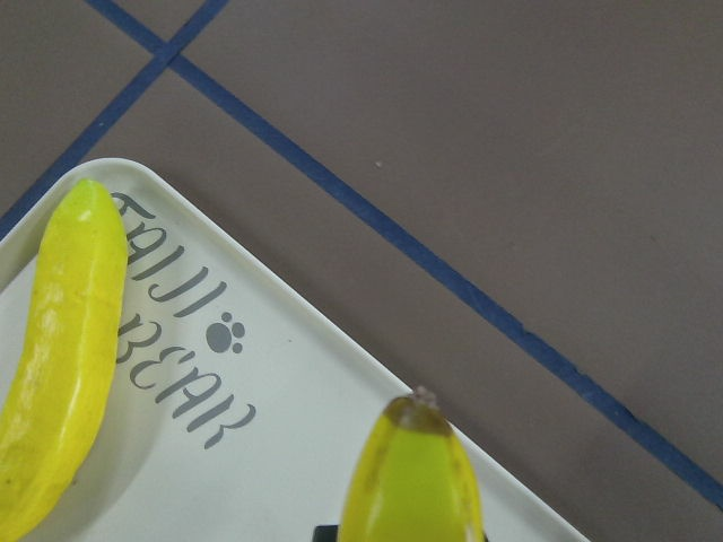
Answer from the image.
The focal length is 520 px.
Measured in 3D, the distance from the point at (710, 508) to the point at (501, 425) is 10.4 cm.
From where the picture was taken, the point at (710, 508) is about 24.6 cm away.
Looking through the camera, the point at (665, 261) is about 26.4 cm away.
